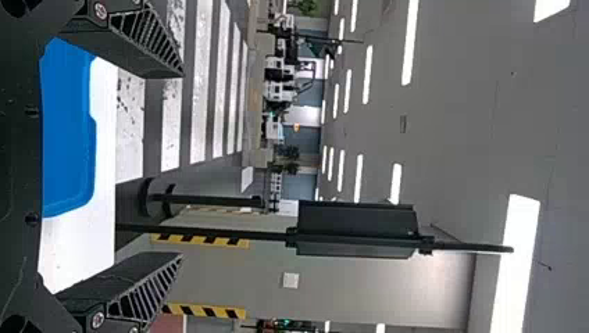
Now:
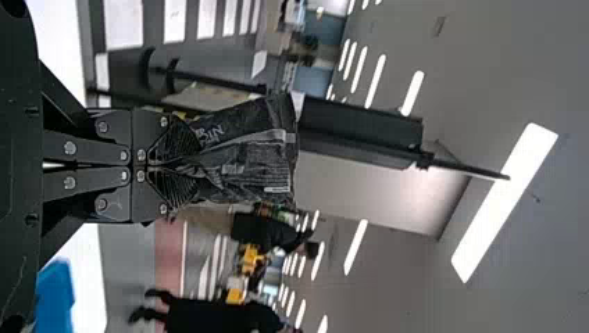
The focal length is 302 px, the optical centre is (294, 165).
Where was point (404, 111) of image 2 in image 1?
[393, 201]
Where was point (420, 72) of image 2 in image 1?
[397, 164]
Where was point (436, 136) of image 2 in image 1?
[430, 220]
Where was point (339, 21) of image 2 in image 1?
[315, 131]
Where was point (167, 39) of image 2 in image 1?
[164, 168]
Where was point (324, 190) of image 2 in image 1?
[332, 295]
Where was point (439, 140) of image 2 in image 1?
[434, 224]
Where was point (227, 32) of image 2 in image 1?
[216, 154]
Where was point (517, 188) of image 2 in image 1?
[524, 259]
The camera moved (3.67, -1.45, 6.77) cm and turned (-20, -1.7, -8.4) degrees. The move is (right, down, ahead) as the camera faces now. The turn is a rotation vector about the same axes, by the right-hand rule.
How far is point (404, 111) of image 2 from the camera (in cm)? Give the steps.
Same point in image 1: (393, 201)
Lens distortion: small
With the camera's turn undone = (393, 201) rotated by (20, 1.7, 8.4) degrees = (406, 110)
Disparity in x = 406 - 404 = 2 px, too small to triangulate
Estimated depth ≈ 439.6 cm
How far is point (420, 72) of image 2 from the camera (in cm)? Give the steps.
Same point in image 1: (397, 164)
Lens distortion: small
With the camera's turn undone = (397, 164) rotated by (20, 1.7, 8.4) degrees = (420, 71)
Disparity in y = 71 - 72 = -1 px, too small to triangulate
Estimated depth ≈ 419.1 cm
